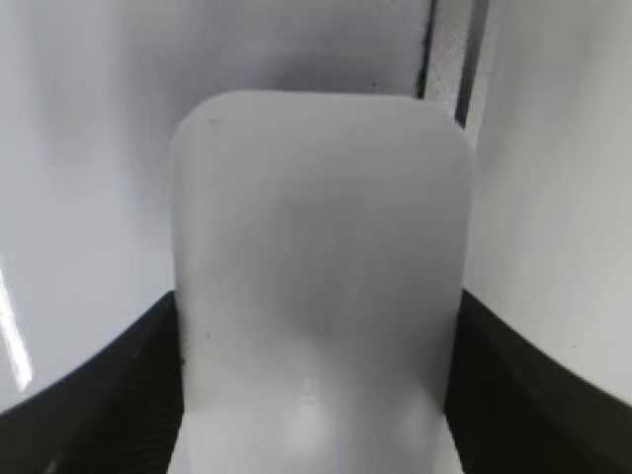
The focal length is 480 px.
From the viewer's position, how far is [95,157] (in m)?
0.139

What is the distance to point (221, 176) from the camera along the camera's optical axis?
0.095 m

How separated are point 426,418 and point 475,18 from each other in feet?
0.332

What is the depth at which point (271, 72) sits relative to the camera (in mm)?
130

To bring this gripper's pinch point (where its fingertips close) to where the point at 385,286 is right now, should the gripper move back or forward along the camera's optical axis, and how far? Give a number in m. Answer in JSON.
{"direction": "back", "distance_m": 0.021}

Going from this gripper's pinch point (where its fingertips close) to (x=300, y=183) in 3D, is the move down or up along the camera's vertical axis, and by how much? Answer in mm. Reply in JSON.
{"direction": "up", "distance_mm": 32}

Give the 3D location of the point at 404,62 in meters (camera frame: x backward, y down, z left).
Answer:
(-0.131, -0.042, -0.023)

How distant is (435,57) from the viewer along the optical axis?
0.132 meters

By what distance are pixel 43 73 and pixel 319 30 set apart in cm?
7.4

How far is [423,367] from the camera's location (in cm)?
10.5

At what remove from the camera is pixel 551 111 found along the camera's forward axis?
0.143 metres

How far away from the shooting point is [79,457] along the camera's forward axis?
0.062m

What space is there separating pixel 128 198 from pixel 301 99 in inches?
2.97

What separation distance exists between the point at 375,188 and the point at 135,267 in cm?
9.3

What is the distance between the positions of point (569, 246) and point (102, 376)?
0.144 m

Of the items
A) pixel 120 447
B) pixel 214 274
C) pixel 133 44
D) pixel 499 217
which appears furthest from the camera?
pixel 499 217

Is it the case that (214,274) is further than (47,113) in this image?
No

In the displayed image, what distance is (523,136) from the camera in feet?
0.477

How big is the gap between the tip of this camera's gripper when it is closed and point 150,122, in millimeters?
70

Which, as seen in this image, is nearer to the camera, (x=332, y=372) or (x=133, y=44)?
(x=332, y=372)

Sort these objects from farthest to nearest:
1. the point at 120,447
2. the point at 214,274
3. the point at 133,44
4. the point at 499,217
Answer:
the point at 499,217 > the point at 133,44 > the point at 214,274 > the point at 120,447

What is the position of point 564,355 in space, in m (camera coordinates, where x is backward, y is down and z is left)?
(-0.180, 0.050, -0.090)

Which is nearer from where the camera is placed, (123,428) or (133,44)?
(123,428)

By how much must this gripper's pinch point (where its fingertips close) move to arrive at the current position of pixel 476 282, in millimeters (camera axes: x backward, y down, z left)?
(-44, -4, -55)

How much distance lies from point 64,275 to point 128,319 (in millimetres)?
24

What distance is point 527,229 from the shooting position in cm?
15.8

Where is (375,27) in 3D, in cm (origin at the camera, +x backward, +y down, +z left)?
(-12.7, -5.0, -1.5)
